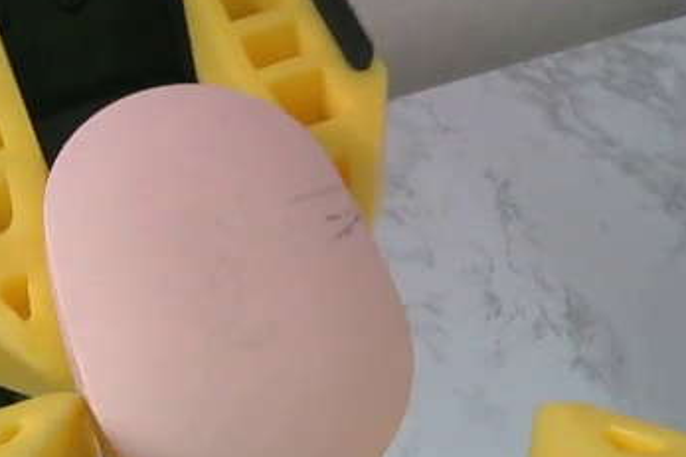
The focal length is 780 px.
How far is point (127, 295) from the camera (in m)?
0.096
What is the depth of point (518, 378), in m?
0.488
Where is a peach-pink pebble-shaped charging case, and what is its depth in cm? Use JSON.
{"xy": [234, 319], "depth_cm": 9.5}
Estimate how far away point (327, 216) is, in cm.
10.4
